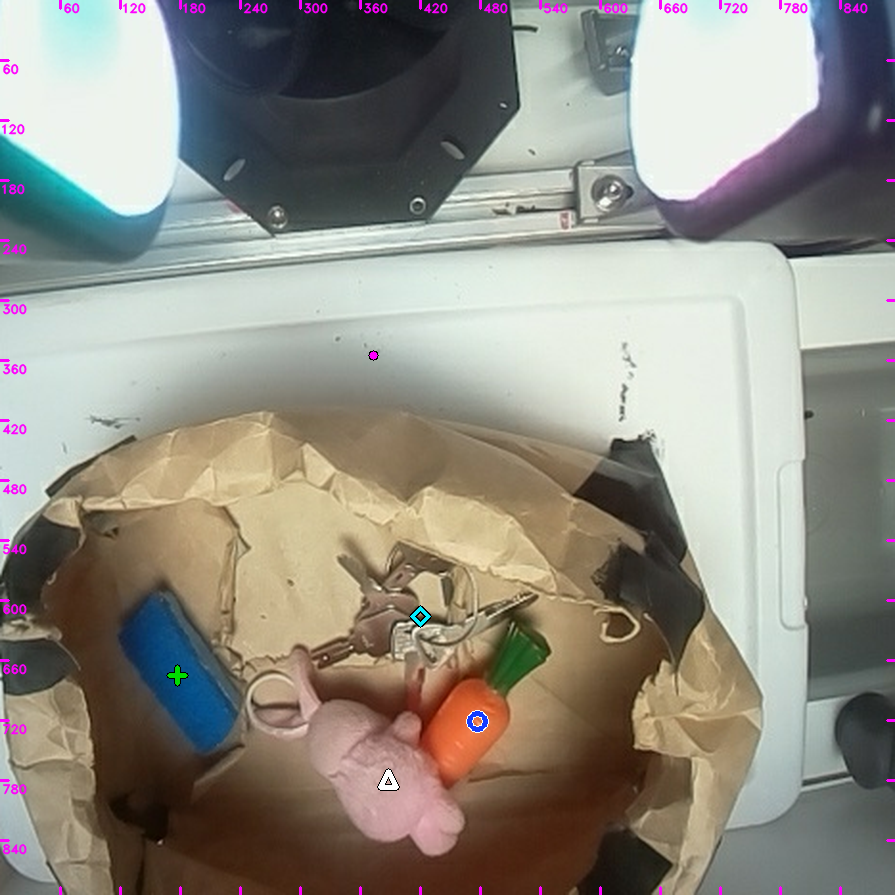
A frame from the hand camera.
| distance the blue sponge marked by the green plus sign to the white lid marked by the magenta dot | 0.166 m. |
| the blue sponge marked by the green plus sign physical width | 0.031 m. |
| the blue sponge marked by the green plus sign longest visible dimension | 0.074 m. |
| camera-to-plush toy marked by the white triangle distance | 0.257 m. |
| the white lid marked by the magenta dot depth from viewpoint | 0.287 m. |
